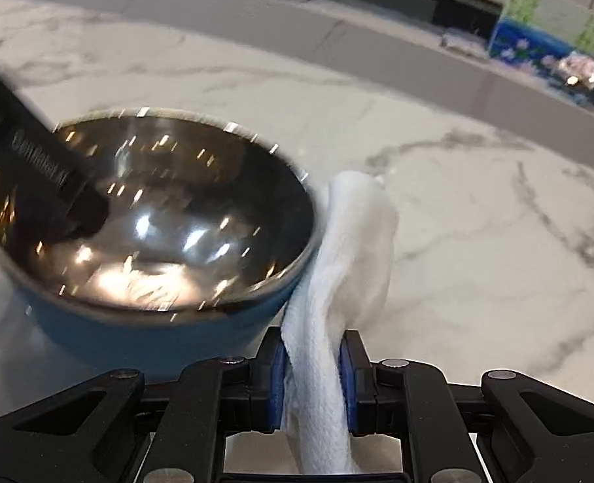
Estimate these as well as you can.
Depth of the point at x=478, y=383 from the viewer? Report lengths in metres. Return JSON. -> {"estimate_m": 0.222}
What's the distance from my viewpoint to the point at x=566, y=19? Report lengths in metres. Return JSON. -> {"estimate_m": 1.309}
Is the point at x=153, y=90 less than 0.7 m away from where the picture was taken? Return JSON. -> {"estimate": true}
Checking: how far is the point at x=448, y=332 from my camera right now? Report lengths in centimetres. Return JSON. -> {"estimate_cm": 24.9}
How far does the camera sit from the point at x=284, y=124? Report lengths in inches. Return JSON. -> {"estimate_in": 16.1}
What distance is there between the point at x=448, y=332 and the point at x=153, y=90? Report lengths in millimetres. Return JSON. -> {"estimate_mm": 324}
